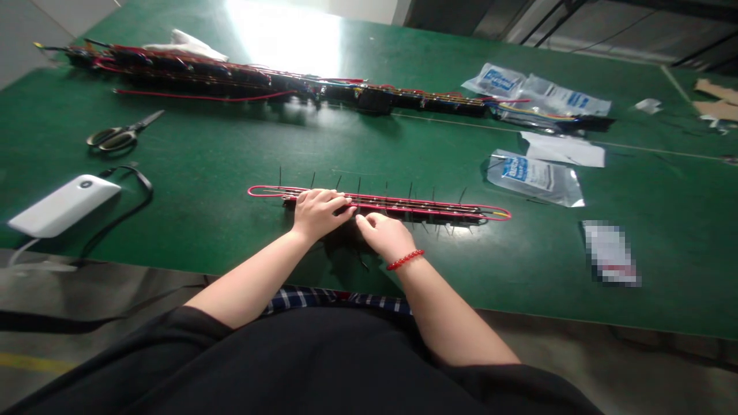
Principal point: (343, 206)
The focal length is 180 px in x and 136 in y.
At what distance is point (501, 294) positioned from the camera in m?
0.35

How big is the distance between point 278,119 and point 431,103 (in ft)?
1.44

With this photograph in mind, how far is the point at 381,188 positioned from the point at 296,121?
34.3 centimetres

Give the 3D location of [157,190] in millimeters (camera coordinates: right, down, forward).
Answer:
(-405, -47, 403)

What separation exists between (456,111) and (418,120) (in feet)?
0.42

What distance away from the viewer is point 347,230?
36.8cm

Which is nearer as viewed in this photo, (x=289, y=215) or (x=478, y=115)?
(x=289, y=215)

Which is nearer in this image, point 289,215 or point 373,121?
point 289,215

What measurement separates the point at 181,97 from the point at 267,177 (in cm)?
41.4

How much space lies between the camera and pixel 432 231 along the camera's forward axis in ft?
1.28

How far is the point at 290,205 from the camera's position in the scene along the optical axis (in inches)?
15.02

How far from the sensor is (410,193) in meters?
0.42

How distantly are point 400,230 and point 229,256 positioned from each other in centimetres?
32.7

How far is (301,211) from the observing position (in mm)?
334

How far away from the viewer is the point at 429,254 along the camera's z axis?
37.2 cm

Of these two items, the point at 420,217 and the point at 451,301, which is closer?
the point at 451,301

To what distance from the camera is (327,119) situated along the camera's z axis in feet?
1.67

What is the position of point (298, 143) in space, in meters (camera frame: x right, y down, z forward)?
(-0.111, -0.214, 0.472)

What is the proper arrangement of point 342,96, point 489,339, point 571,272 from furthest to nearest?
1. point 342,96
2. point 571,272
3. point 489,339

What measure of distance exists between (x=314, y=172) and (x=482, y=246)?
0.42m

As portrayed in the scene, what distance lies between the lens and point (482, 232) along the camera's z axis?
39.8cm

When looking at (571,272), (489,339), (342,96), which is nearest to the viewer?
(489,339)

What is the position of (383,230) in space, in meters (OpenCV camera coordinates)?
(0.065, 0.050, 0.291)
